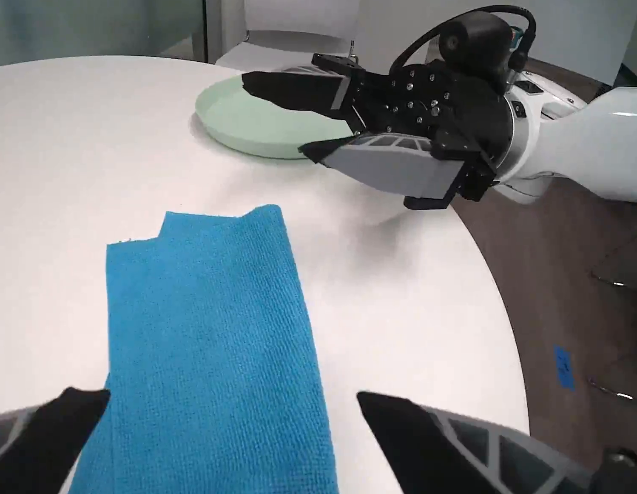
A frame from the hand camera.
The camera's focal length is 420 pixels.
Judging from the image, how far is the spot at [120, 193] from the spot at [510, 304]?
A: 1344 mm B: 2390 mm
A: 1344 mm
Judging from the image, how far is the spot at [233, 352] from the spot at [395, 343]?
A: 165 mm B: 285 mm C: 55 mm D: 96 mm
D: 96 mm
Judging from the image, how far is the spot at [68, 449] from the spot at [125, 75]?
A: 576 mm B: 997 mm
A: 576 mm
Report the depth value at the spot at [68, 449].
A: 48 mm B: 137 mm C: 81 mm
C: 81 mm
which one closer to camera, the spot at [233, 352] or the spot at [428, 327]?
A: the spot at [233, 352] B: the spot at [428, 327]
A: the spot at [233, 352]
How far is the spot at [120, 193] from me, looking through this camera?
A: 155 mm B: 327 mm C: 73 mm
B: 327 mm
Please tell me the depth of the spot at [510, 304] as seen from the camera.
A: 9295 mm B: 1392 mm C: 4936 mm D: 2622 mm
B: 1392 mm
